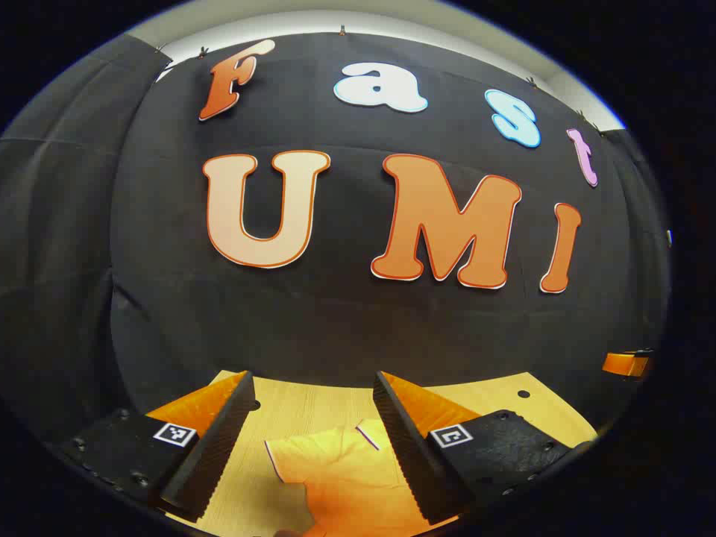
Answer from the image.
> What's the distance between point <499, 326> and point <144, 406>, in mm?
1137 millimeters.
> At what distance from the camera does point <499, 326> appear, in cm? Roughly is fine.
57 centimeters.
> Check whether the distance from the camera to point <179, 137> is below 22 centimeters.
No.
